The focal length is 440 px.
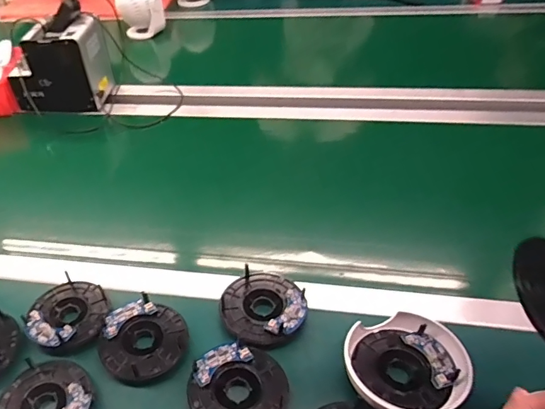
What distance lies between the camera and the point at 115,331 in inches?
18.83

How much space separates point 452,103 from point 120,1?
0.820 meters

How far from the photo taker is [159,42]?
121.4 cm

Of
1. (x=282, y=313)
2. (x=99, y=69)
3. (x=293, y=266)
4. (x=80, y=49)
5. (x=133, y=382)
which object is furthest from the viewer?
(x=99, y=69)

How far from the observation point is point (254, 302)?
20.94 inches

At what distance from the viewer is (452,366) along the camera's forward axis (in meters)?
0.461

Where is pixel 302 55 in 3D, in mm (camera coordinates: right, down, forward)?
(94, -529, 1742)

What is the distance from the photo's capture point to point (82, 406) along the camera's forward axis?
0.406 meters

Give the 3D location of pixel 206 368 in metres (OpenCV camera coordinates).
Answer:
(-0.070, 0.174, 0.445)

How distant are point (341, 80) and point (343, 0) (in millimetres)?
434

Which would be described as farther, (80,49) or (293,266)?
(80,49)

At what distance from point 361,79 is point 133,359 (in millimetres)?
1486

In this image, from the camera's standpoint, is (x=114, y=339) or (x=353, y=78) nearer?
(x=114, y=339)

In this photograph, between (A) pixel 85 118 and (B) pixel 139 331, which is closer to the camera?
(B) pixel 139 331

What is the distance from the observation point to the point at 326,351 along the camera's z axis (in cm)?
48.4

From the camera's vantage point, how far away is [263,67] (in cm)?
169.0

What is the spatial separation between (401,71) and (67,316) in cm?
144.2

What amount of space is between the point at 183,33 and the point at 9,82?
72.2 cm

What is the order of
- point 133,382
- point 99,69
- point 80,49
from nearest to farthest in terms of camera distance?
point 133,382, point 80,49, point 99,69

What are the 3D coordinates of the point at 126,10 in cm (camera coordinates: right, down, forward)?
(-37.7, -48.5, 116.5)

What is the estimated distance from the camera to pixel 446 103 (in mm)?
989

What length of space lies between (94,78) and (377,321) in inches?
28.13

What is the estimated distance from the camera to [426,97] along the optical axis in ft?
3.179
